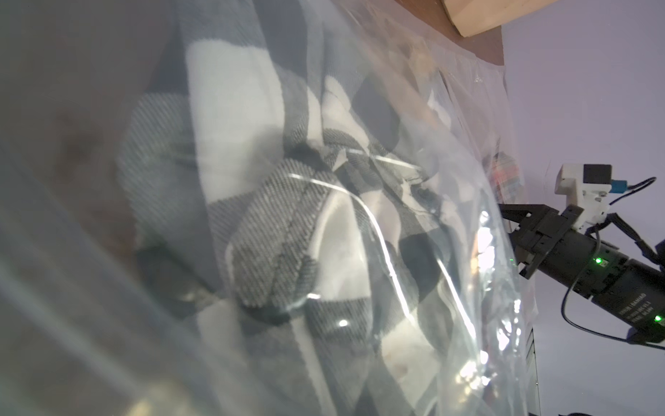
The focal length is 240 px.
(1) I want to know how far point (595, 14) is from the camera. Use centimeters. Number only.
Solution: 46.7
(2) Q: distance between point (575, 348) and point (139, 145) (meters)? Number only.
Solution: 0.829
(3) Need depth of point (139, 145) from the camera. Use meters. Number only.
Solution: 0.074
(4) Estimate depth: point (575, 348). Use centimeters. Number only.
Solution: 53.9
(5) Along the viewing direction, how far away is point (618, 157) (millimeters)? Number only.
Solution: 472
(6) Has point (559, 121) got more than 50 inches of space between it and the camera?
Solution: No
